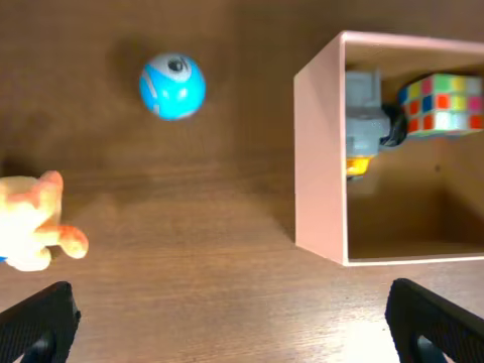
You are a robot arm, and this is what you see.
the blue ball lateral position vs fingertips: left 2 in
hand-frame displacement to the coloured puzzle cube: right 8 in, up 0 in and forward 10 in
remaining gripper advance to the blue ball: 9 in
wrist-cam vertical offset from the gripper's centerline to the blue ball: up 1 in
